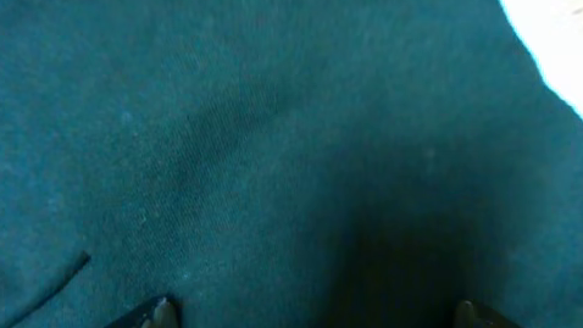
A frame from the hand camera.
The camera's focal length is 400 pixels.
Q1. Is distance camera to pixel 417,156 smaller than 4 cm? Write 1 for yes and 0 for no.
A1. 0

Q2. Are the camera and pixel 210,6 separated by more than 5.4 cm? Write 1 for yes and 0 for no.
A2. 1

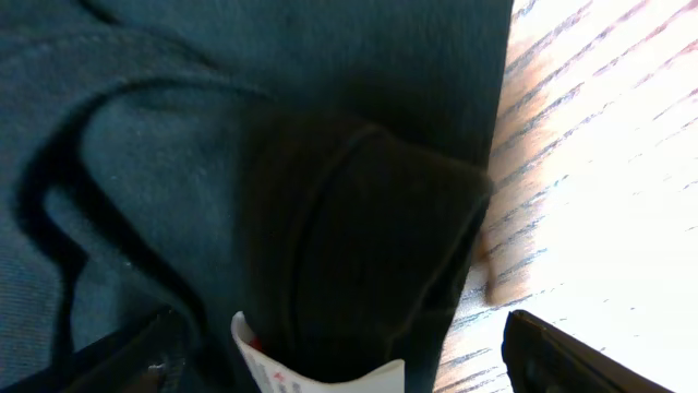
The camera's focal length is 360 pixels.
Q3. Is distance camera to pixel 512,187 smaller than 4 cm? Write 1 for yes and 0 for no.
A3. 0

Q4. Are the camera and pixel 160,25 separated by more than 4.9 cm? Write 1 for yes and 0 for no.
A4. 1

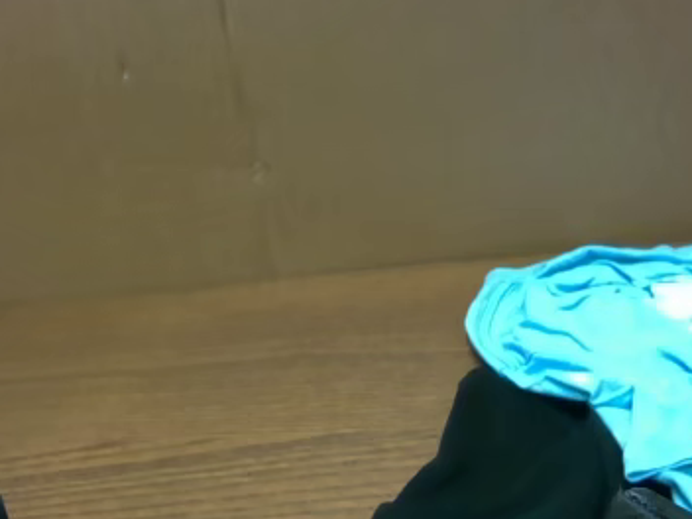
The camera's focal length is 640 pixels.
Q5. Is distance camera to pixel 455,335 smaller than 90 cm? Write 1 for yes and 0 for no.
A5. 1

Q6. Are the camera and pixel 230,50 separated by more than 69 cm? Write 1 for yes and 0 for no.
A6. 0

